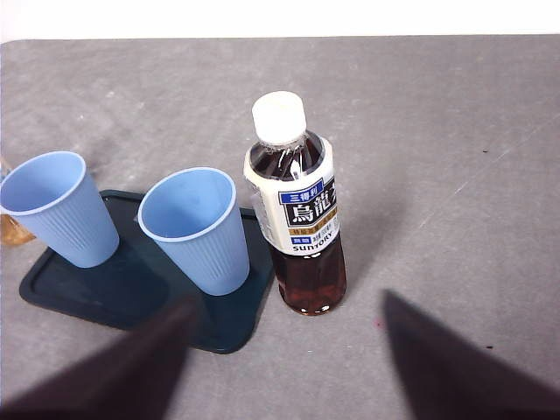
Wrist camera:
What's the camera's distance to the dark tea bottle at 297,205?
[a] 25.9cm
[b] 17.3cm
[a]
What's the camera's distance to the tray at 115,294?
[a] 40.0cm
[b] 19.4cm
[a]
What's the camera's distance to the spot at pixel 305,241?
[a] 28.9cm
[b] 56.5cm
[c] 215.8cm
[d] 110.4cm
[a]
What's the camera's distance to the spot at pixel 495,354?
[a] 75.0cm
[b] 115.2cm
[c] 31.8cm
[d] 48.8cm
[c]
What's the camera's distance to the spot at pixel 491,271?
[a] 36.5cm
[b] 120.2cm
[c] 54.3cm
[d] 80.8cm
[a]
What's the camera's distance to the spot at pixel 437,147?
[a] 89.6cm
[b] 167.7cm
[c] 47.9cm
[c]
